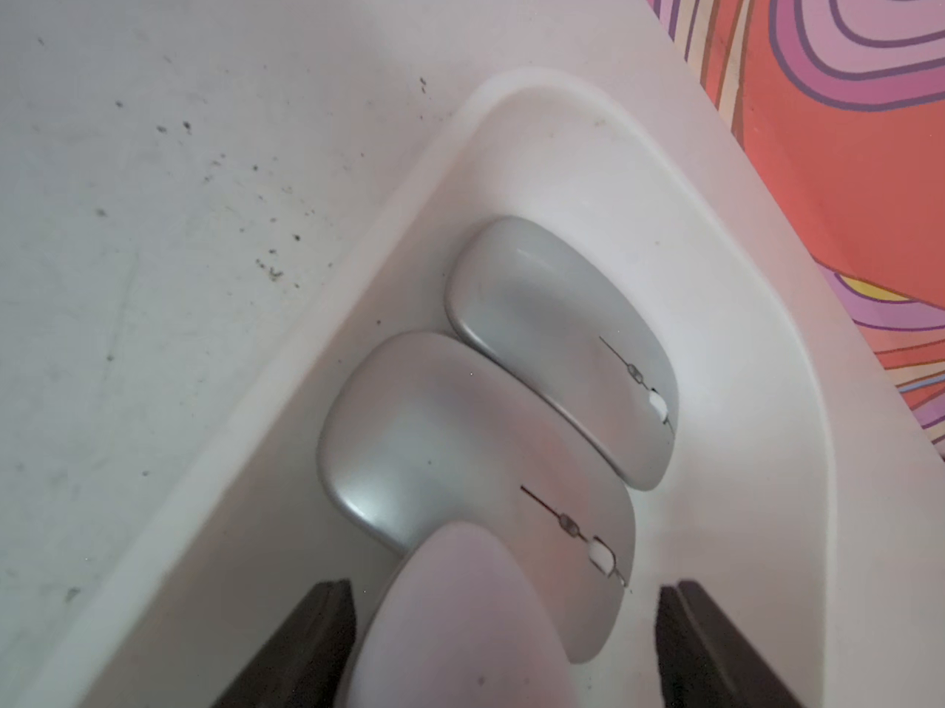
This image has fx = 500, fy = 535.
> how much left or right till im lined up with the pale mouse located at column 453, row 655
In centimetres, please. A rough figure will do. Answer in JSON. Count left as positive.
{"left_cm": 1}
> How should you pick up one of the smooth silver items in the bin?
Grip it gently by its sides so that its smooth, rounded shell doesn't slip or get scratched.
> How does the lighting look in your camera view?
The lighting is soft and rather dim, with a slightly hazy look.
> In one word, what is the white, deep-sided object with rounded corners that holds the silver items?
Bin
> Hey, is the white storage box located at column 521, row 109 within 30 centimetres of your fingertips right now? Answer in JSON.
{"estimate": true}
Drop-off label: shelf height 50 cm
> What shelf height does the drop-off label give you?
The label gives a shelf height of 50 cm.
